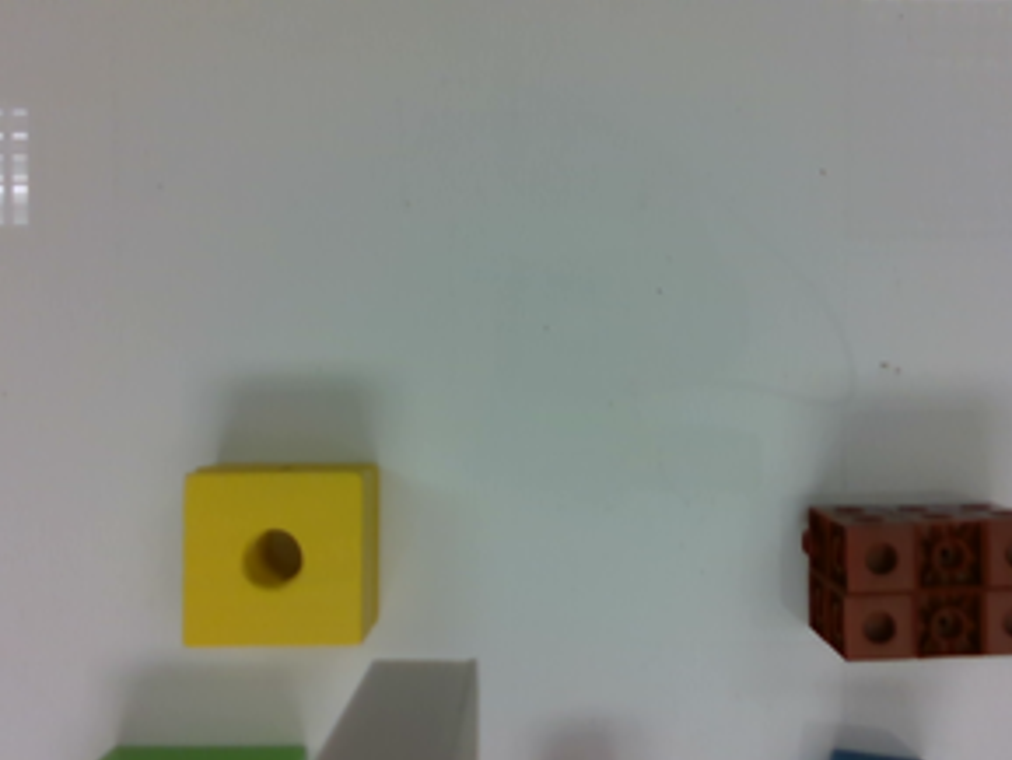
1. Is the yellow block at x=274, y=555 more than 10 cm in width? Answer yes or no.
no
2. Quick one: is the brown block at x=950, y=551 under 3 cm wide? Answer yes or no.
yes
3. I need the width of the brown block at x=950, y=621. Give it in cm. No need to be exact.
2 cm
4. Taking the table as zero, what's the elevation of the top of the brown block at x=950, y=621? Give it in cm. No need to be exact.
4 cm
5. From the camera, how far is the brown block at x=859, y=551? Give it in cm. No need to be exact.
29 cm
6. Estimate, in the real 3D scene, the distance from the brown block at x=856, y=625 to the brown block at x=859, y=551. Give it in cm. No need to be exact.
2 cm
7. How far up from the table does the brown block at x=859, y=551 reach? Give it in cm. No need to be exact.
4 cm
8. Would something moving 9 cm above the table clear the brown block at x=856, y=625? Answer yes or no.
yes
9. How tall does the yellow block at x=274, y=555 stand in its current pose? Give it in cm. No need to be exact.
3 cm
